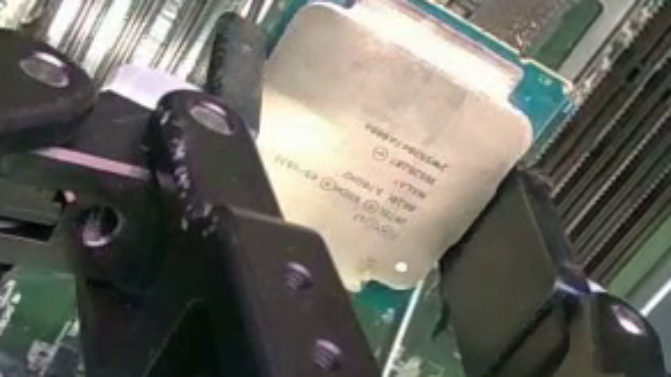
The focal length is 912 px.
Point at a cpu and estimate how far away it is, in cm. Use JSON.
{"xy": [416, 154], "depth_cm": 14.3}
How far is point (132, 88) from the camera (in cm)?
12.2
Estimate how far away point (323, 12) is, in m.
0.133
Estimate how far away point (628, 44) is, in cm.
21.6
